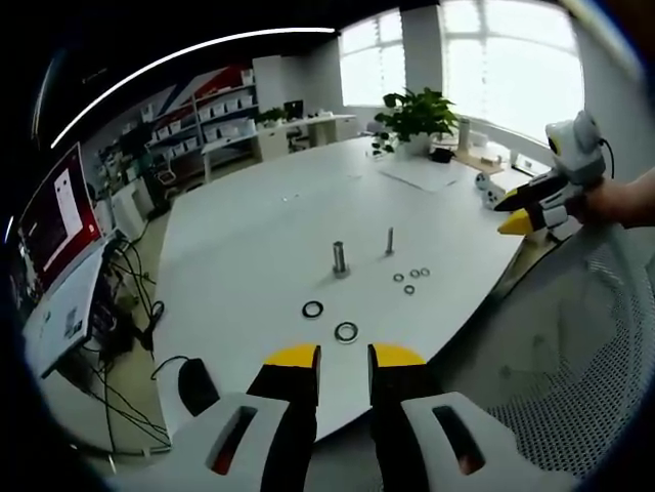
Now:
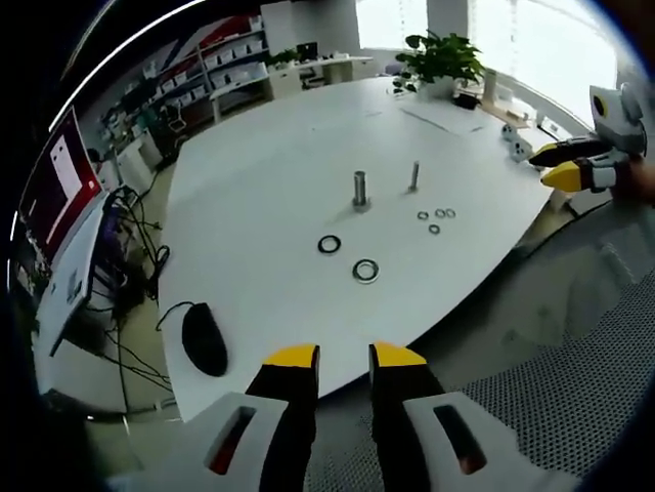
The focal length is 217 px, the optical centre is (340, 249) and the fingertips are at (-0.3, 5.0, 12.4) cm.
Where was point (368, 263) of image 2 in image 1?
[349, 325]
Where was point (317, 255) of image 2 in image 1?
[302, 320]
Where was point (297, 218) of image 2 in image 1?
[282, 285]
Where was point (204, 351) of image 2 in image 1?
[200, 403]
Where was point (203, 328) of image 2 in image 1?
[198, 382]
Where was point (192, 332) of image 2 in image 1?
[188, 385]
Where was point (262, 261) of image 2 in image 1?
[251, 324]
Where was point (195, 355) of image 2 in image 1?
[192, 406]
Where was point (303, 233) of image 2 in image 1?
[288, 298]
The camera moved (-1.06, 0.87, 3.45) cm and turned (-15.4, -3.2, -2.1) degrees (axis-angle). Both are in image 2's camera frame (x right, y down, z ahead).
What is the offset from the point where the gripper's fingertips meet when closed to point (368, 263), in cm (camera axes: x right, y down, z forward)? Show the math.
In image 1: (349, 325)
Lens distortion: small
Corrected for the turn = (349, 325) rotated by (15.4, 3.2, 2.1) degrees = (359, 264)
Parallax in x = 359 - 368 = -9 px, too small to triangulate
Depth ~ 29.8 cm
Right of the camera = (x - centre x) * depth / focal length = (368 - 340) * 29.8 / 217 = 3.8 cm
Down from the camera = (y - centre y) * depth / focal length = (263 - 249) * 29.8 / 217 = 1.9 cm
Offset = (right, down, depth) - fingertips = (3.8, 1.9, 29.8) - (-0.3, 5.0, 12.4) = (4.1, -3.1, 17.4) cm
Is that point where the fingertips would close? no
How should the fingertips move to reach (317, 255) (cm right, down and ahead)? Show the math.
In image 1: (302, 320)
Lens distortion: small
Corrected for the turn = (302, 320) rotated by (15.4, 3.2, 2.1) degrees = (315, 258)
Parallax in y = 258 - 255 = 3 px, too small to triangulate
Depth ~ 31.4 cm
Right of the camera = (x - centre x) * depth / focal length = (317 - 340) * 31.4 / 217 = -3.3 cm
Down from the camera = (y - centre y) * depth / focal length = (255 - 249) * 31.4 / 217 = 0.9 cm
Offset = (right, down, depth) - fingertips = (-3.3, 0.9, 31.4) - (-0.3, 5.0, 12.4) = (-3.0, -4.1, 19.0) cm
Is that point where the fingertips would close? no
